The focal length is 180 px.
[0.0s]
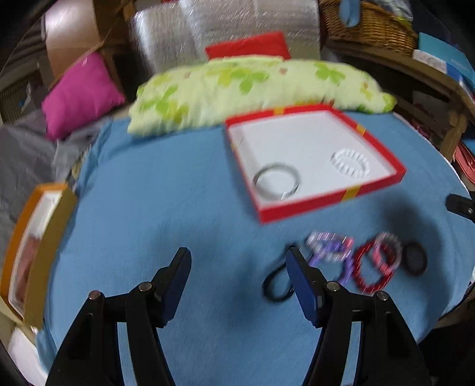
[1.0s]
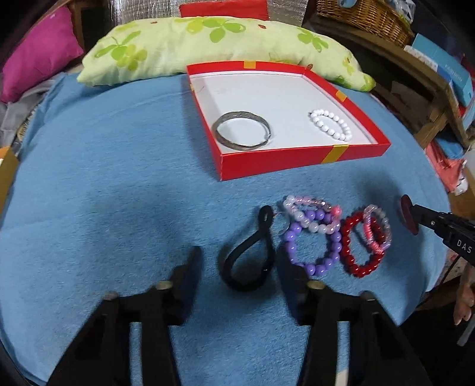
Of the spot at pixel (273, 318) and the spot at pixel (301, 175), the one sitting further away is the spot at pixel (301, 175).
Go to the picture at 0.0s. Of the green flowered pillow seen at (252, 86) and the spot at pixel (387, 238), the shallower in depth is the spot at pixel (387, 238).
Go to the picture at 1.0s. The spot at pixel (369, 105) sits 14 in from the camera.
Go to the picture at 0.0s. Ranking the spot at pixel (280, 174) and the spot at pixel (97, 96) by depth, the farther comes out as the spot at pixel (97, 96).
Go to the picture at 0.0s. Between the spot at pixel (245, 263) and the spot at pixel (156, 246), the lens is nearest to the spot at pixel (245, 263).
